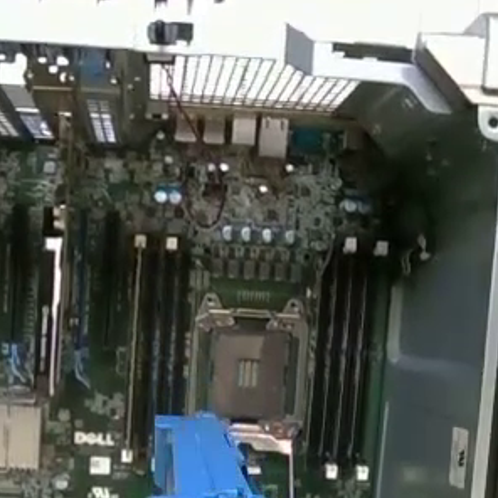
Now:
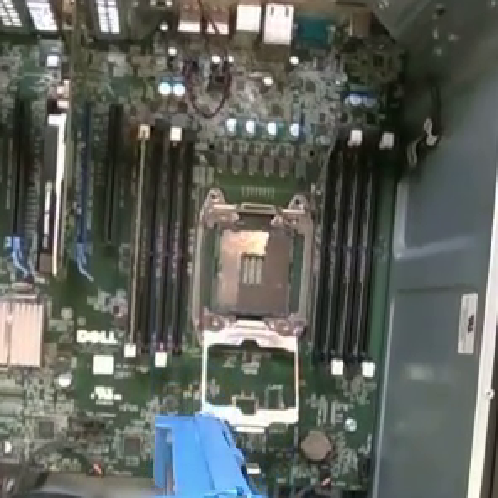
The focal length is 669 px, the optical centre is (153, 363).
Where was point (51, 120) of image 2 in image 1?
[48, 242]
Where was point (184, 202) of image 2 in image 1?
[180, 306]
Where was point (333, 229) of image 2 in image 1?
[328, 333]
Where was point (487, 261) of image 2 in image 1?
[477, 403]
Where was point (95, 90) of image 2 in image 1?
[91, 195]
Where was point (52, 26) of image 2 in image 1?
[49, 134]
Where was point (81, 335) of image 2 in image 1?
[78, 437]
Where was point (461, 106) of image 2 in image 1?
[454, 233]
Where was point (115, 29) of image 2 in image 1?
[111, 139]
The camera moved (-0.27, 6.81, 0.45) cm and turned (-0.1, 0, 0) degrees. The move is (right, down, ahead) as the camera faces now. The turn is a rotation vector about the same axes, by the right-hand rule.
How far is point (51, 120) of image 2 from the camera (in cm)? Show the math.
Same point in image 1: (48, 242)
Lens distortion: small
Without the rotation = (48, 242) rotated by (0.1, 0, 0) degrees = (48, 241)
Disparity in y = 241 - 120 = 121 px
Pixels from centre = 241 - 363 = -122 px
Depth = (focal length × move down - pixels from centre × move ahead) / disparity = (669 × 6.81 - (-122) × 0.45) / 121 = (4555.89 - (-54.9)) / 121 = 4610.79 / 121 = 38.1 cm
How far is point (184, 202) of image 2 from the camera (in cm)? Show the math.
Same point in image 1: (180, 306)
Lens distortion: small
Without the rotation = (180, 306) rotated by (0.1, 0, 0) degrees = (180, 305)
Disparity in y = 305 - 202 = 103 px
Pixels from centre = 305 - 363 = -58 px
Depth = (focal length × move down - pixels from centre × move ahead) / disparity = (669 × 6.81 - (-58) × 0.45) / 103 = (4555.89 - (-26.1)) / 103 = 4581.99 / 103 = 44.5 cm
